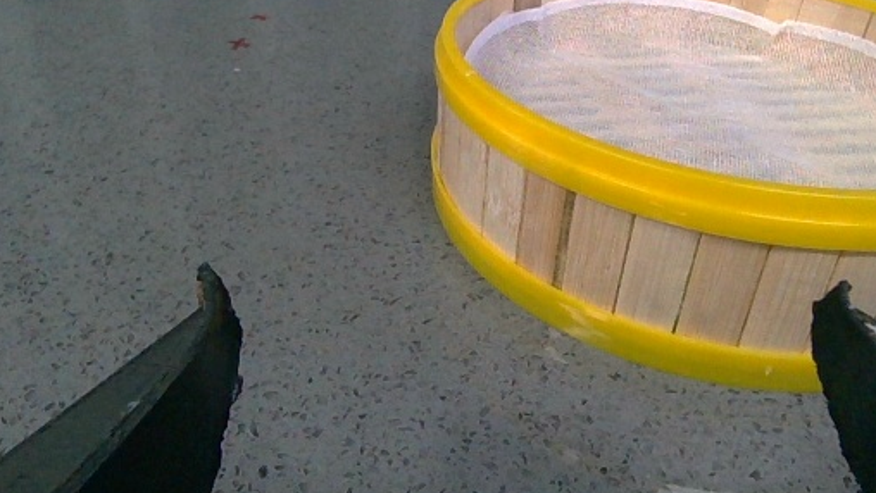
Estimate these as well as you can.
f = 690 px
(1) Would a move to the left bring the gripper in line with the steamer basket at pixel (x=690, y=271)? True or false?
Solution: false
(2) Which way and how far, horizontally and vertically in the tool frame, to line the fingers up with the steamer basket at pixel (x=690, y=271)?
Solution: 5.4 centimeters to the right, 4.5 centimeters down
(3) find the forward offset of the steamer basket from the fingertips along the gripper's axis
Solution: ~7.1 centimeters
